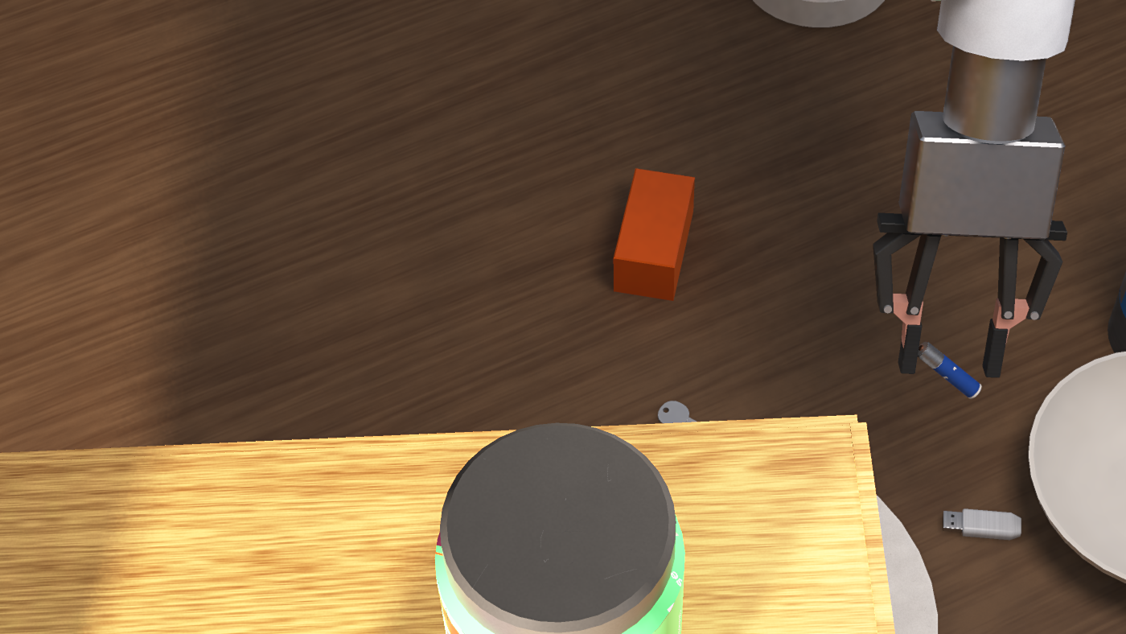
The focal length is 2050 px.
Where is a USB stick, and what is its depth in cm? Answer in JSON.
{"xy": [983, 524], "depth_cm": 126.8}
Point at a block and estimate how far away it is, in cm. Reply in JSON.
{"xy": [654, 234], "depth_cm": 136.1}
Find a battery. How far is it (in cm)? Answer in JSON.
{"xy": [948, 370], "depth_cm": 117.5}
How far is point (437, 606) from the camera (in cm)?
67.5
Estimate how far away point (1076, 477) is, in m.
1.288
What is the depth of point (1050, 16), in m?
1.042
